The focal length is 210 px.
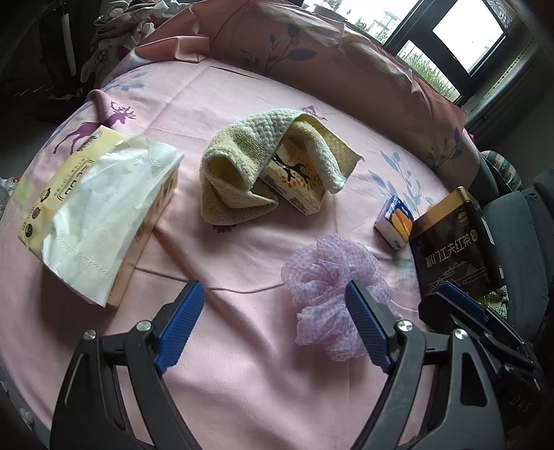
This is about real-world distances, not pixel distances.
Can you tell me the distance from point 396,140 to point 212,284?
1.927ft

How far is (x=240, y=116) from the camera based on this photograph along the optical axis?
265 millimetres

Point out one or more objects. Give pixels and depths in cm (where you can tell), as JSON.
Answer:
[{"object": "soft tissue pack", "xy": [94, 207]}, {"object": "small patterned box", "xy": [298, 183], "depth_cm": 20.3}, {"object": "yellow towel", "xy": [263, 162], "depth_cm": 18.4}]

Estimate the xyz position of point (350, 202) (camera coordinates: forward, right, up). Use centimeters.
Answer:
(26.8, 9.6, 3.1)

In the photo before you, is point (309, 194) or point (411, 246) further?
point (411, 246)

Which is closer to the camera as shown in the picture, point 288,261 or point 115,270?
point 115,270

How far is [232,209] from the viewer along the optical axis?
18.4 cm

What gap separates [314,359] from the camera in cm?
15.2

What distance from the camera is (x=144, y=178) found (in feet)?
0.382

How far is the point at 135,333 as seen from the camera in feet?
0.206

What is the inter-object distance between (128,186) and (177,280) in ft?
0.257

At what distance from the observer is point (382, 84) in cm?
40.5

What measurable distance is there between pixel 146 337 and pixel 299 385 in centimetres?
13.1

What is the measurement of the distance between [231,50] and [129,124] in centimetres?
35.7

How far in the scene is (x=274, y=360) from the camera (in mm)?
141

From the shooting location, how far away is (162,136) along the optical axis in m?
0.198

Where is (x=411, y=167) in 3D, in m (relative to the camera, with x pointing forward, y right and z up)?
(0.438, 0.335, 0.146)

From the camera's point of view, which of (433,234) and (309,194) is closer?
(309,194)
